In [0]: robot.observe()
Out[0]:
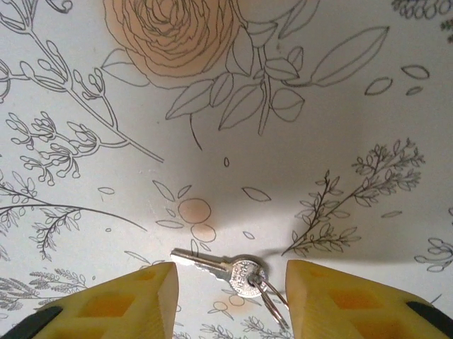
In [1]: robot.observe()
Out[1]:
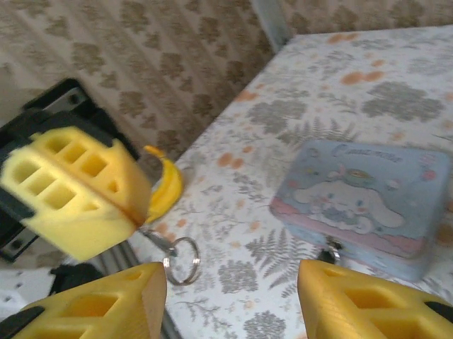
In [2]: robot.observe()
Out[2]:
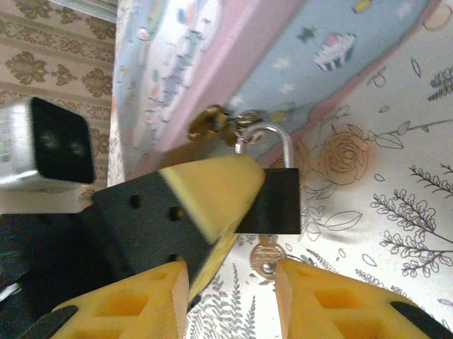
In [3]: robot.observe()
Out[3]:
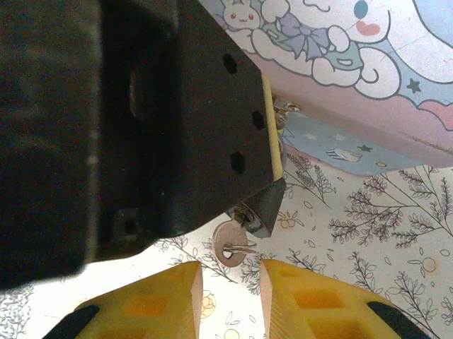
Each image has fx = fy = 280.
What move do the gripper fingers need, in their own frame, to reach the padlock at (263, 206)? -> 13 mm right, 13 mm up, 21 mm forward
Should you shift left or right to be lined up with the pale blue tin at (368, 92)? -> Right
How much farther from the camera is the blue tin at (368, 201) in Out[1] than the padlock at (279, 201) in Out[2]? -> 183 mm
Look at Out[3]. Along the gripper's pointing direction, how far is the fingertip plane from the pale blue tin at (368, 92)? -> Around 38 mm
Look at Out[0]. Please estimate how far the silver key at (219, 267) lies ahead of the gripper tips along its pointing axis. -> Around 14 mm
